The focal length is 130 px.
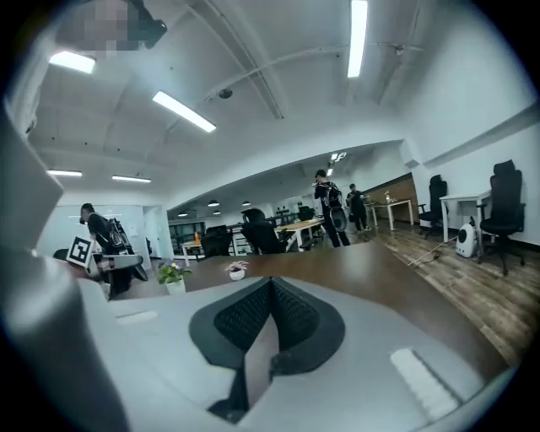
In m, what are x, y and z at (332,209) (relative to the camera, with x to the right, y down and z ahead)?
(1.090, -0.069, 2.119)

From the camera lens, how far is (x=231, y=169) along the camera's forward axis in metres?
3.277

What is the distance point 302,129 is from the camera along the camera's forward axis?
257.4cm

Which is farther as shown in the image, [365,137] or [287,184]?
[287,184]

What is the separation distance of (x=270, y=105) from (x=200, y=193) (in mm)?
3168

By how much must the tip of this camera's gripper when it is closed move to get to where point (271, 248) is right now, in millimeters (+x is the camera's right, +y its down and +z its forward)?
(12, 305, 1157)

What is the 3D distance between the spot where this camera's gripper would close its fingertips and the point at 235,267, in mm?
442

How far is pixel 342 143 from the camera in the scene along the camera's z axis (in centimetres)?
229.6

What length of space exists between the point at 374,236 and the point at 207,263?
3.692 metres

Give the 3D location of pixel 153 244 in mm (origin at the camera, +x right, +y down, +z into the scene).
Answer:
(-5141, 1357, 4321)

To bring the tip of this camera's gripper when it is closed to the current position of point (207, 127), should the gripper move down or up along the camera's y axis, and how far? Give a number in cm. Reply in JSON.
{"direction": "up", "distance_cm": 162.1}

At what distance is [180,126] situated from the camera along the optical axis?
2.331 meters

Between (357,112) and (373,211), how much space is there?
122.64 inches

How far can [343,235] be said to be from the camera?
2277mm

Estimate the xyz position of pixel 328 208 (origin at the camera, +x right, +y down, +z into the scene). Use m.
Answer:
(1.047, -0.085, 2.169)

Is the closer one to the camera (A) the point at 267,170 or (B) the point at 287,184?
(A) the point at 267,170

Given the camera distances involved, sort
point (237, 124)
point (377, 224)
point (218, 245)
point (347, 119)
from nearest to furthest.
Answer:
point (218, 245) < point (347, 119) < point (237, 124) < point (377, 224)

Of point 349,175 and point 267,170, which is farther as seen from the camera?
point 349,175

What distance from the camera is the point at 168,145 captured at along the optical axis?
281.0 cm

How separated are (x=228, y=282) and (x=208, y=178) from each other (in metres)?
3.768

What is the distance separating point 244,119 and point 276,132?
884 mm

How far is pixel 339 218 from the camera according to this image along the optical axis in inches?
82.42

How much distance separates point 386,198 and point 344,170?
1857mm

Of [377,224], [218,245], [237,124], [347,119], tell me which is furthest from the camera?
[377,224]

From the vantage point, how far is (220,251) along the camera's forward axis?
6.262ft

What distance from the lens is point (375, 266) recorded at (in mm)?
343

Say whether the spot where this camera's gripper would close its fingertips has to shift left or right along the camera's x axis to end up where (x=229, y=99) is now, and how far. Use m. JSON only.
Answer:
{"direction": "left", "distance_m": 0.824}
